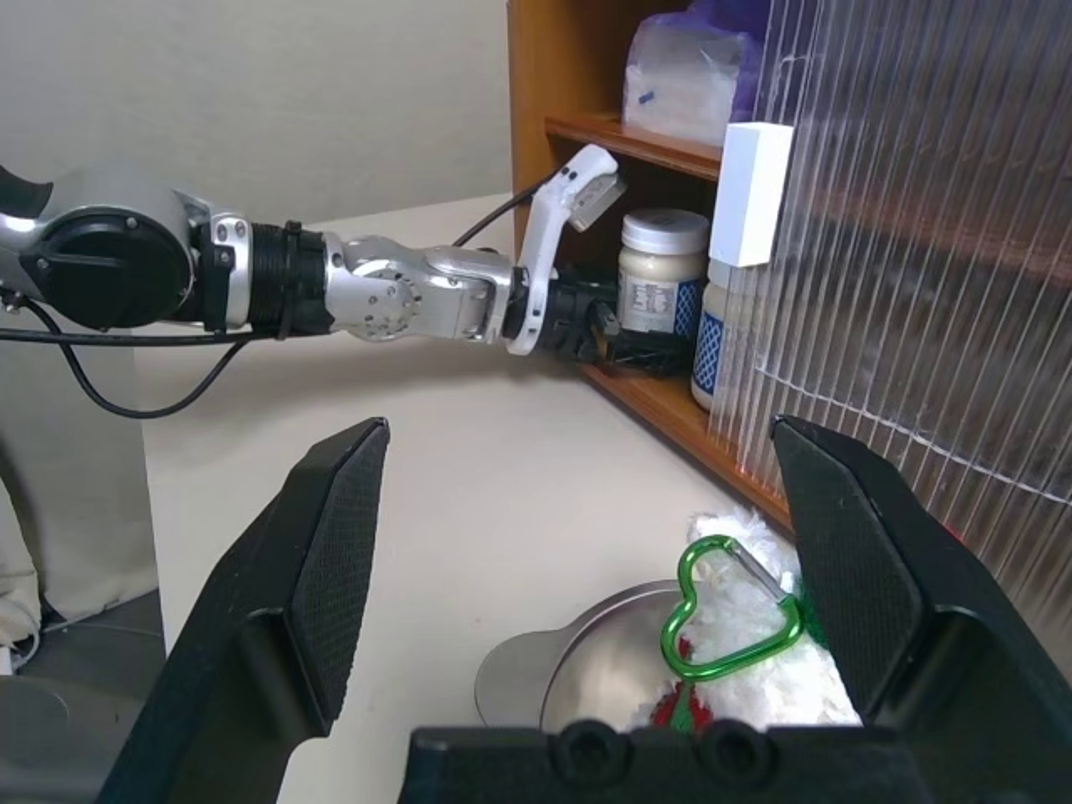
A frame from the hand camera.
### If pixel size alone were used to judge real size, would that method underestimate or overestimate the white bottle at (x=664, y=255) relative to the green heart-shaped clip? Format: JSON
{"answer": "underestimate"}

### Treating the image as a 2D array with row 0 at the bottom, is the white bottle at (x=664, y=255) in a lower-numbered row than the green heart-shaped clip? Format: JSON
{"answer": "no"}

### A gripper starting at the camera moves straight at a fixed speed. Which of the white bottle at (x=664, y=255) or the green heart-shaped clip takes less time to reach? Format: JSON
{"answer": "the green heart-shaped clip"}

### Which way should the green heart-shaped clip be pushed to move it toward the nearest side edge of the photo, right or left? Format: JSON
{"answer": "right"}

